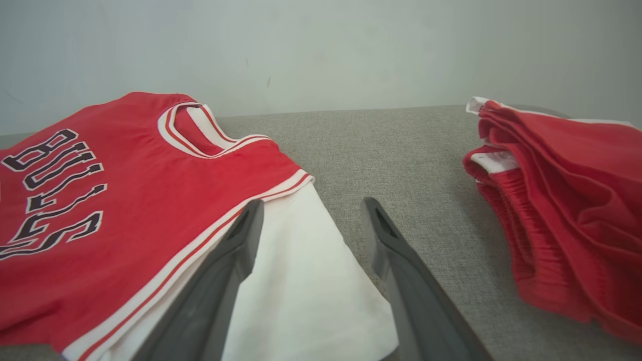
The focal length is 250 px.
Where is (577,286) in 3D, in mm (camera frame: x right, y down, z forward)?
(99, 33, 91)

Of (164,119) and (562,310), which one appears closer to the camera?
(562,310)

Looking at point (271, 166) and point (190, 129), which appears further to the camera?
point (190, 129)

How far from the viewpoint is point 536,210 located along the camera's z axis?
10.7 centimetres

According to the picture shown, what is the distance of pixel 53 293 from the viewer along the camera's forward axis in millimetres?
127

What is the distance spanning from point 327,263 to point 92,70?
59.5 centimetres

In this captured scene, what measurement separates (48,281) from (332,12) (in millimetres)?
452

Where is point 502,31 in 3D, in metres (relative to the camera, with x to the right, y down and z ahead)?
(0.284, -0.268, 0.377)

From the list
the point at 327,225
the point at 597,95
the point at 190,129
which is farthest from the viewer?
the point at 597,95

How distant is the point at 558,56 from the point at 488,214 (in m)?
0.438

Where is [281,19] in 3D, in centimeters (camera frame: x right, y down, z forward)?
(-6.5, -28.8, 38.6)

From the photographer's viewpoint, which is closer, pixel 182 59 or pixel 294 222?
pixel 294 222

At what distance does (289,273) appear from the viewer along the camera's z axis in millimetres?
138

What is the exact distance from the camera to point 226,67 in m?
0.434

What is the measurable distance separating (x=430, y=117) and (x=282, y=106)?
28.4 centimetres

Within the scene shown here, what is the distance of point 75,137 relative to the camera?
217 mm

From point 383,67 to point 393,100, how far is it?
0.198 feet

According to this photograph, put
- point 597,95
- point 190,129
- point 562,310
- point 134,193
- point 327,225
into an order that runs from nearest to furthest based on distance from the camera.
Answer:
point 562,310 → point 327,225 → point 134,193 → point 190,129 → point 597,95

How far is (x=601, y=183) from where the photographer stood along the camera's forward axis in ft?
0.295

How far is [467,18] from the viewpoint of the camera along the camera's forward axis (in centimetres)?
36.9

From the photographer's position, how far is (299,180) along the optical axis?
0.618 ft

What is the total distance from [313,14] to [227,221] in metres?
0.379

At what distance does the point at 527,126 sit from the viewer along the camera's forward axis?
12.3 centimetres
